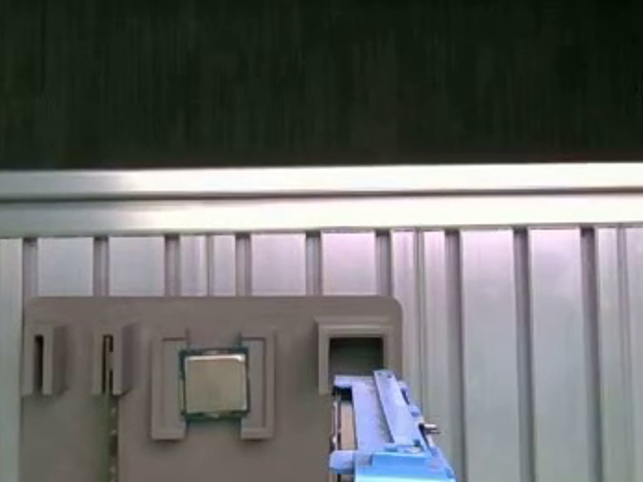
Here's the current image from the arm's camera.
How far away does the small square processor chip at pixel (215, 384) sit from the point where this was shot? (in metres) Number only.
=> 0.393
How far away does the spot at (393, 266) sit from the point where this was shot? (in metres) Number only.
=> 0.417
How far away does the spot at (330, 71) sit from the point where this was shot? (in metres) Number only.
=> 1.247
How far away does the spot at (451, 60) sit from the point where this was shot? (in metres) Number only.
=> 1.251
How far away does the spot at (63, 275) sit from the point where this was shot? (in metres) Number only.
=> 0.414
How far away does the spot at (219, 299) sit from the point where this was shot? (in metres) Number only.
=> 0.406
